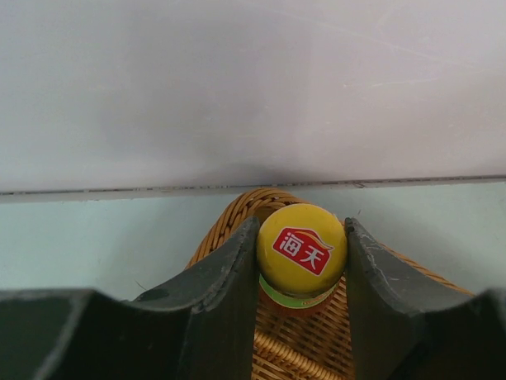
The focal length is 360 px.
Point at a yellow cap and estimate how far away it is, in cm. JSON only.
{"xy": [301, 239], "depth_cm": 12.3}
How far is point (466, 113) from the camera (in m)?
0.269
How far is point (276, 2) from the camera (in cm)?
16.0
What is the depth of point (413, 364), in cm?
6.1
